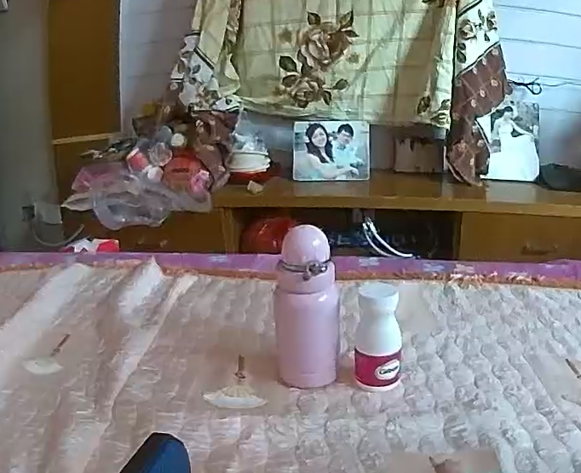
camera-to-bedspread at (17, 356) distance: 62 cm.
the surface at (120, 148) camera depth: 172 cm.
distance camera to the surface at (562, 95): 163 cm.
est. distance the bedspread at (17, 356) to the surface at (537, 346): 67 cm.
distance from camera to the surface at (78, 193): 160 cm.
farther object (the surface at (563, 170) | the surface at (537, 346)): The surface at (563, 170).
